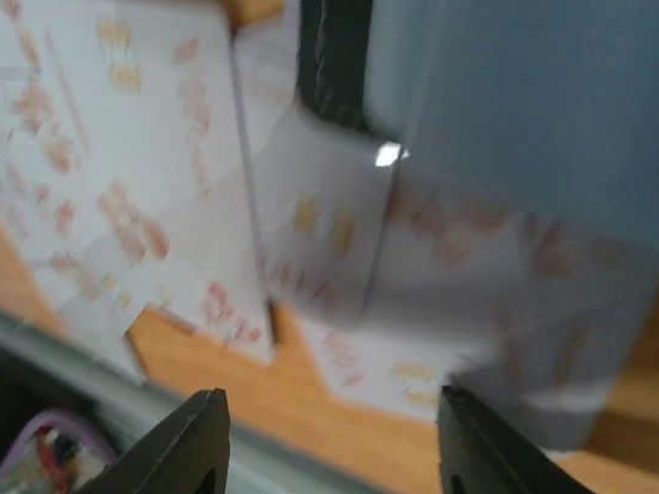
(1) Can you estimate how far pixel (x=253, y=437) is from pixel (x=89, y=349)? I need it in inches. Round it.
Solution: 3 inches.
(2) the depth at pixel (x=253, y=437)? I need it in inches. Round it.
Solution: 7 inches.
(3) Depth to pixel (x=407, y=162), please. I need it in inches. Round it.
Solution: 3 inches.
(4) What's the depth of pixel (x=89, y=349) in this frame? I need it in inches. Round it.
Solution: 8 inches.
(5) how much further is pixel (x=49, y=358) than pixel (x=474, y=195) from the cam
I need it in inches. Round it.
Solution: 8 inches.
